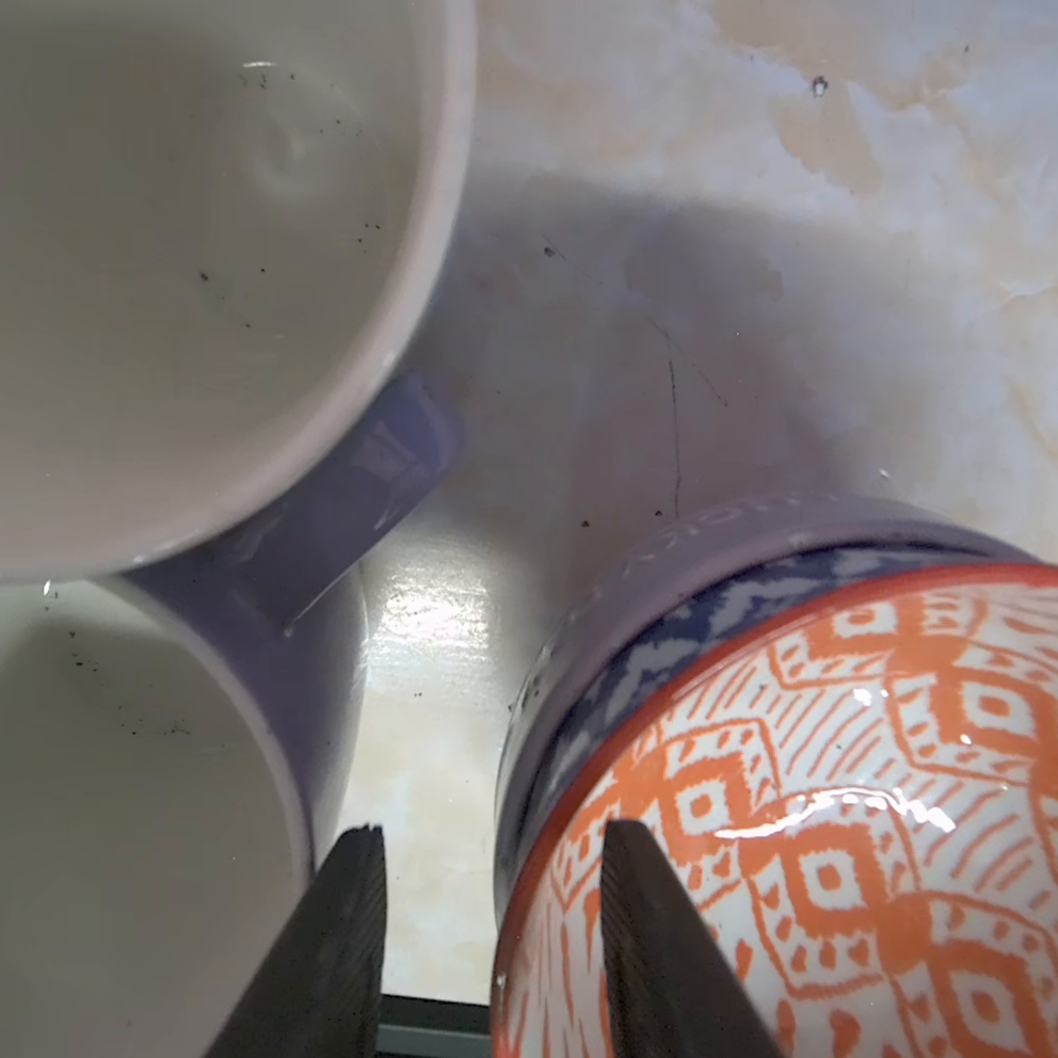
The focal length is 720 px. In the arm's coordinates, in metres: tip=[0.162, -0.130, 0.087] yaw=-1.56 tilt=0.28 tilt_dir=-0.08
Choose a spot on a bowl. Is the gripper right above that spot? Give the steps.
Bowl: pixel (1005, 796)
Where the gripper would land: (467, 626)
Offset right in the image ≈ 0.099 m
Offset up in the image ≈ -0.014 m
Image right, in the arm's axes = (cos(yaw), sin(yaw)) = (cos(-1.56), sin(-1.56)) = (0.011, -1.000)
Image up, in the arm's axes = (-sin(yaw), cos(yaw)) = (1.000, 0.011)
Move = offset right · image right + offset up · image up = 0.099 · (0.011, -1.000) + (-0.014) · (1.000, 0.011) = (-0.013, -0.099) m
Goal = tip + move = (0.162, -0.130) + (-0.013, -0.099) = (0.149, -0.229) m
Length of the move = √((-0.013)² + (-0.099)²) = 0.100 m
Lined up (within 0.02 m)? 0.100 ≥ 0.02, so no
